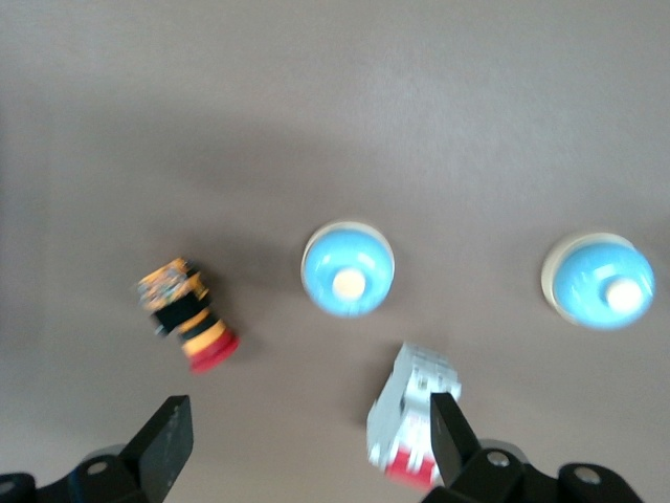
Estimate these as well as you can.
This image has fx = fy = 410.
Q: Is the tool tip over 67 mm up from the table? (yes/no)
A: yes
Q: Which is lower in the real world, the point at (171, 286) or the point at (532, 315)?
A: point at (532, 315)
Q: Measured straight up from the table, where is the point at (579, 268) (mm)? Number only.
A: 25
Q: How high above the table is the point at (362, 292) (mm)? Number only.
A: 40
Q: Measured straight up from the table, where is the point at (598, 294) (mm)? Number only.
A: 36
